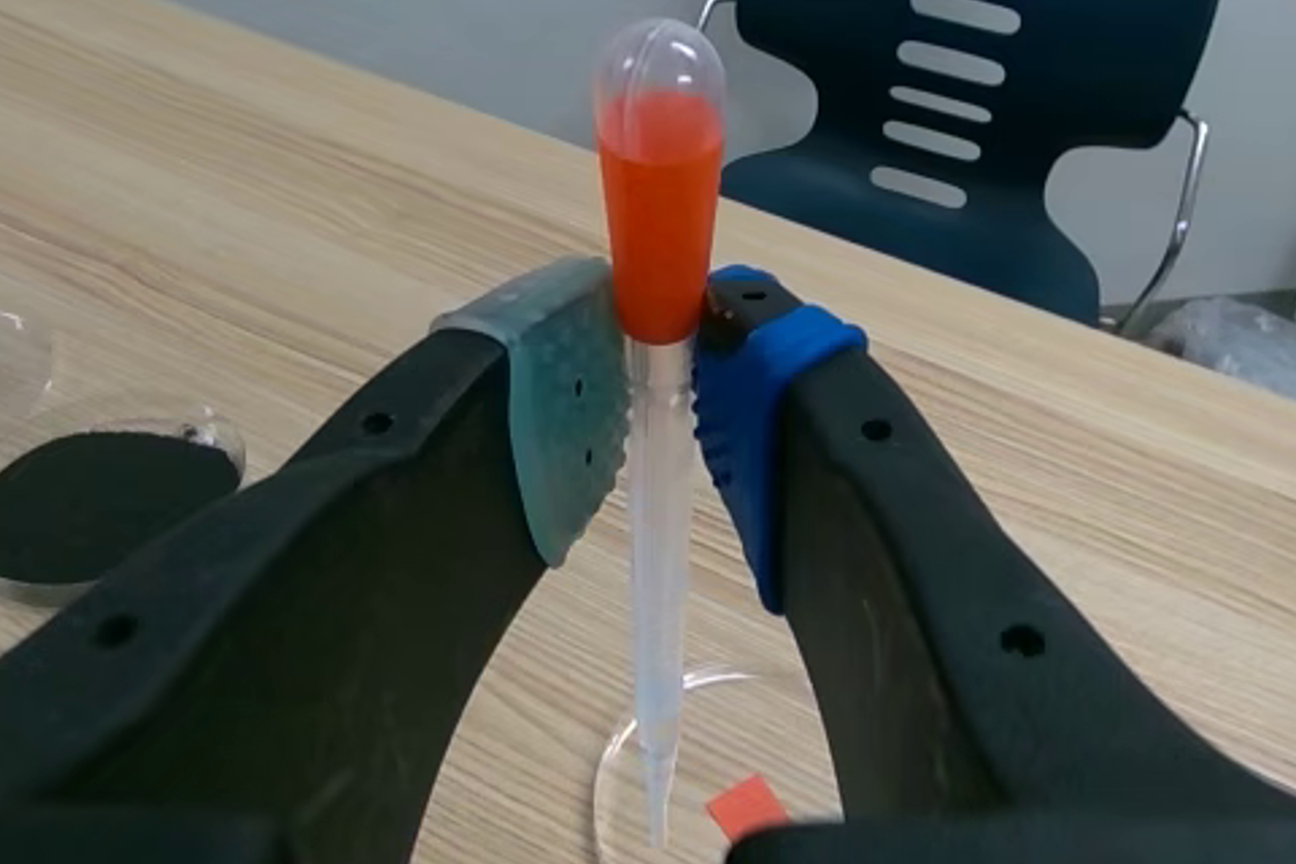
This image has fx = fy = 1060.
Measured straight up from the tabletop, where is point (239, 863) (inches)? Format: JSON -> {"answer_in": 10.4}
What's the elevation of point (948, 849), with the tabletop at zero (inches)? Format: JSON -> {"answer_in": 10.7}
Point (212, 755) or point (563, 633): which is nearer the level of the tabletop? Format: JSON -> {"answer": "point (563, 633)"}
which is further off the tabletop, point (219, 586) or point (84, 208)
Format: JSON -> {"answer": "point (219, 586)"}
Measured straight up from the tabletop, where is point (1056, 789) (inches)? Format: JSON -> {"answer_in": 10.4}
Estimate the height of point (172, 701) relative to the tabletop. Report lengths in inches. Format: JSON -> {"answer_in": 10.2}
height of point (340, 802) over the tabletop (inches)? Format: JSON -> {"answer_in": 9.3}
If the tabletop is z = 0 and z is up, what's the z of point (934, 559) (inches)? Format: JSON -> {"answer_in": 10.2}
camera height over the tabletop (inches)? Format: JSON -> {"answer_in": 12.3}
